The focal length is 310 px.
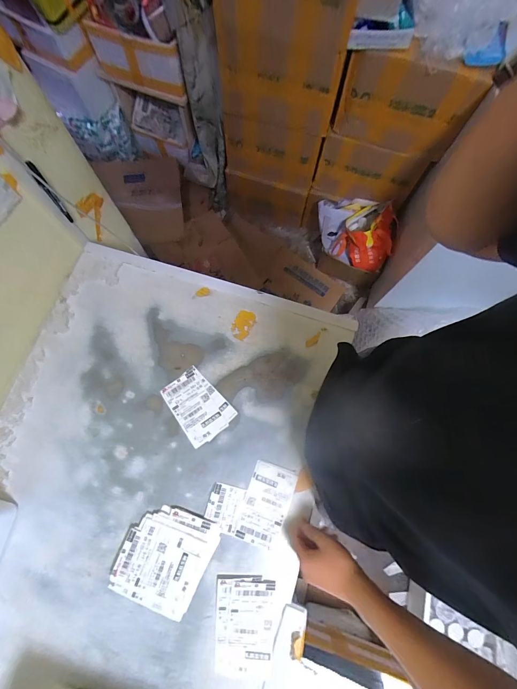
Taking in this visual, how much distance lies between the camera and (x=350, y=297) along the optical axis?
1.456 meters

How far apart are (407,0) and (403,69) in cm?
18.2

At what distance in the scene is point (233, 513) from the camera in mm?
545

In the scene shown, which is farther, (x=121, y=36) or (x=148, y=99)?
(x=148, y=99)

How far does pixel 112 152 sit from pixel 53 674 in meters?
1.779

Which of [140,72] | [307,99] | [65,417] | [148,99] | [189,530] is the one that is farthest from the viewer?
[148,99]

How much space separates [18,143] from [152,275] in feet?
1.025

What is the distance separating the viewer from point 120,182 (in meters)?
1.459

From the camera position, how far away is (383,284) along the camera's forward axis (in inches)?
50.47

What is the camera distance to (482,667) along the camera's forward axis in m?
0.313

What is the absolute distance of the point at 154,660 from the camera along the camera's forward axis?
48.4cm

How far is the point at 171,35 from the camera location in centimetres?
107.5

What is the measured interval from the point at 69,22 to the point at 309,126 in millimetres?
883

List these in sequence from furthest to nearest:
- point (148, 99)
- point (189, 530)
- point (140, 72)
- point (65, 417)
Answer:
1. point (148, 99)
2. point (140, 72)
3. point (65, 417)
4. point (189, 530)

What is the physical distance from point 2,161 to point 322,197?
110.0 cm

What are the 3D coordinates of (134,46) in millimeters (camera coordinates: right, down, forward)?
(-435, -1041, 1084)

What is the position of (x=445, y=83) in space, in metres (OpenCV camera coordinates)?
(0.499, -0.696, 0.827)

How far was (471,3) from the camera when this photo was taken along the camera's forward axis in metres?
0.712

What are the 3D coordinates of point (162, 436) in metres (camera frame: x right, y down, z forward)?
(-0.177, 0.171, 0.576)

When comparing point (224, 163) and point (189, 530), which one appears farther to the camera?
point (224, 163)

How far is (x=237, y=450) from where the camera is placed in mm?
577

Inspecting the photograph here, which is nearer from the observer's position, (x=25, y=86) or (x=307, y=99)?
(x=25, y=86)

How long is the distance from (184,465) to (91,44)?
1.464 meters
